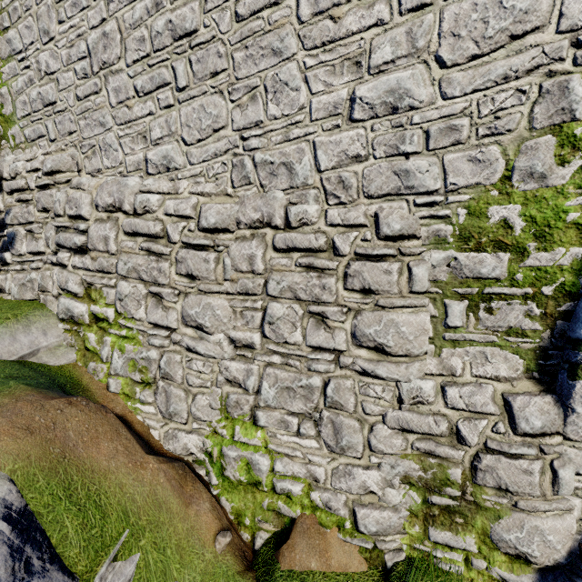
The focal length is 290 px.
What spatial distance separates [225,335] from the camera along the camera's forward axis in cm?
445

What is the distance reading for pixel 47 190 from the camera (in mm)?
5609

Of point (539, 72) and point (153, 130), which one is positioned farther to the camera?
point (153, 130)

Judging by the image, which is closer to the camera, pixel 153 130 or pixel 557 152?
pixel 557 152

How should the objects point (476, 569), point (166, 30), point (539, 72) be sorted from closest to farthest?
point (539, 72) → point (476, 569) → point (166, 30)

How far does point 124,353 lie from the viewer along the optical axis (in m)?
5.07

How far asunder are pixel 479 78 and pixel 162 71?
4.22 metres

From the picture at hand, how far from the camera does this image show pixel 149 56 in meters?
4.36

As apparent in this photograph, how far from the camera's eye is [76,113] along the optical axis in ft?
17.5

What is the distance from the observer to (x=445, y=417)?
3469mm

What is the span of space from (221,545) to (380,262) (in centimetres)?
423

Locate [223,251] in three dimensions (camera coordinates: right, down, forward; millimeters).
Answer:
(-999, -583, 4289)

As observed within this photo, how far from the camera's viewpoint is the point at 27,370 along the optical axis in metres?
4.54

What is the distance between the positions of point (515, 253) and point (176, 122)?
486 centimetres

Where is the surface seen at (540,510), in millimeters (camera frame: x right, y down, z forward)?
(2761, 2429, 3219)

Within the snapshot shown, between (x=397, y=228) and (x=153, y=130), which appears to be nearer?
(x=397, y=228)

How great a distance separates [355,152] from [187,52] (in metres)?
2.85

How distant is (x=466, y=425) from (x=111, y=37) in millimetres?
7462

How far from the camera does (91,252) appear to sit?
5.12 metres

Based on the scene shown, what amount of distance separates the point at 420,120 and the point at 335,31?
141 centimetres

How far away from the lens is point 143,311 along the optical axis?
488cm

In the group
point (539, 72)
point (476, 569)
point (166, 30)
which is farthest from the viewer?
point (166, 30)

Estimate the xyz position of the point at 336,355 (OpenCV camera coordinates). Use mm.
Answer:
(616, 860, 3902)
